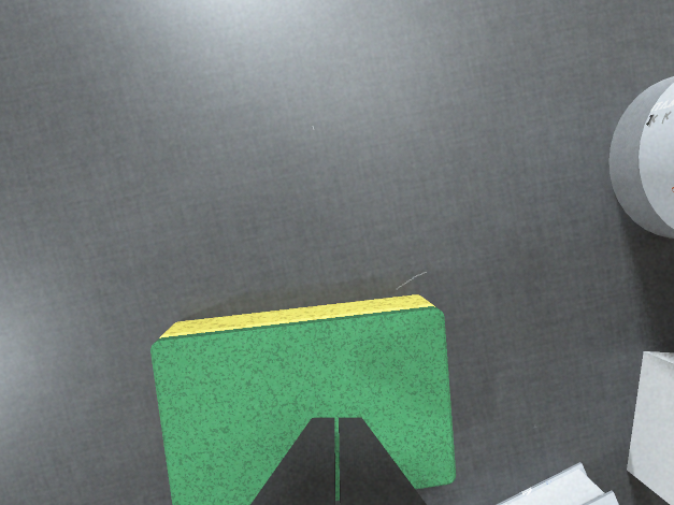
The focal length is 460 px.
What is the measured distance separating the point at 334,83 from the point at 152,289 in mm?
96

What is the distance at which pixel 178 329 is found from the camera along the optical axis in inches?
5.88

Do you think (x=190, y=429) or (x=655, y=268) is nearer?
(x=190, y=429)

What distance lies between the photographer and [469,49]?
162 mm

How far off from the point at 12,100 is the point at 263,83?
8.2cm

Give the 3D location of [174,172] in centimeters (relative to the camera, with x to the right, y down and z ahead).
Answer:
(-5.6, -2.7, 15.7)

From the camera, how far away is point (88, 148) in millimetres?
154

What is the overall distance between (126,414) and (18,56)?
4.96 inches

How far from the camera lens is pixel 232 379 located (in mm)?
140

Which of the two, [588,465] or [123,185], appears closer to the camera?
[123,185]

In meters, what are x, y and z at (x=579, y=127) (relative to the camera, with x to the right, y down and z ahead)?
(0.089, -0.046, 0.168)

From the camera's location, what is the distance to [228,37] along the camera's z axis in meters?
0.154

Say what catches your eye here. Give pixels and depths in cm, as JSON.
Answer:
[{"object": "sponge", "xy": [292, 378], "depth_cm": 14.1}]

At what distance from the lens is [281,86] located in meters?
0.157

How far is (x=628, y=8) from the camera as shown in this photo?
16.5cm

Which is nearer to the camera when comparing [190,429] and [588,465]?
[190,429]

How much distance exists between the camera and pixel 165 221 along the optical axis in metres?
0.158

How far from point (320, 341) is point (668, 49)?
16.4 cm
